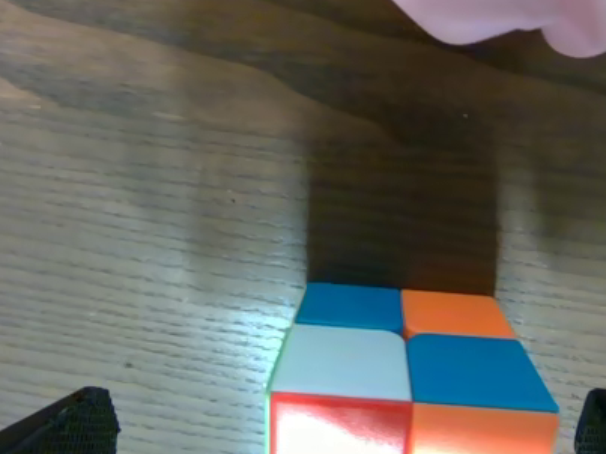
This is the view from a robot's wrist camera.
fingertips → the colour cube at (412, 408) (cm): 2
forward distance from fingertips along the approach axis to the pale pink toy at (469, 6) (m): 0.02
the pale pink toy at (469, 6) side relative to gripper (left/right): right
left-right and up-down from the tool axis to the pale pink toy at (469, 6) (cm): 2 to the right and 7 up
